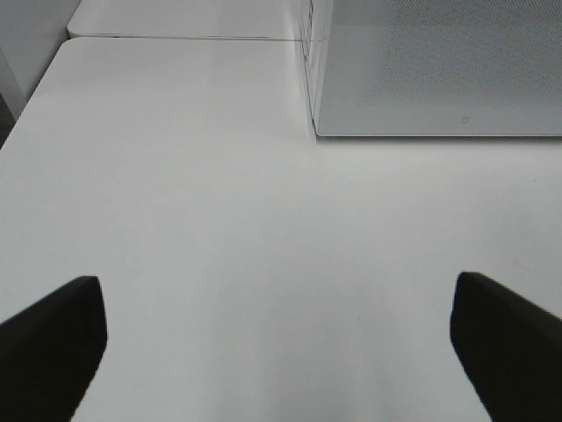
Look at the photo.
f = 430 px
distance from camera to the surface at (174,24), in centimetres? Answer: 71.7 centimetres
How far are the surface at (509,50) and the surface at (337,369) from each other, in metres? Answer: 0.352 metres
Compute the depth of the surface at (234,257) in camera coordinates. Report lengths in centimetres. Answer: 40.7 centimetres
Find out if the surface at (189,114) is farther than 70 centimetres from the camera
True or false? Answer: False
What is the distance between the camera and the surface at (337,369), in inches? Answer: 13.3 inches
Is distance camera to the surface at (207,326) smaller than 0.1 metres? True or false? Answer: False
